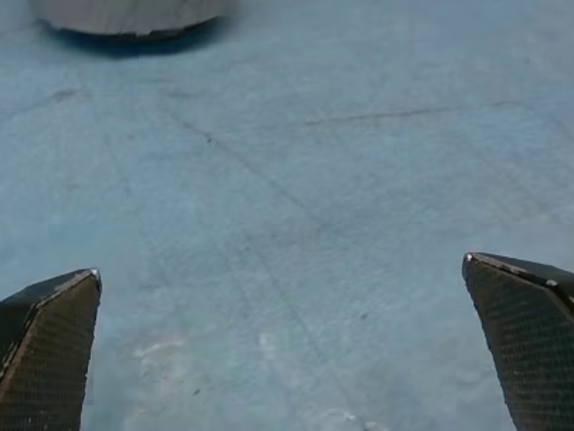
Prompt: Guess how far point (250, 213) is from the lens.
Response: About 17.5 cm

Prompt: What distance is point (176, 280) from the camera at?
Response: About 15.3 cm

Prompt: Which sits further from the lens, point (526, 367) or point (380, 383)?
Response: Point (380, 383)

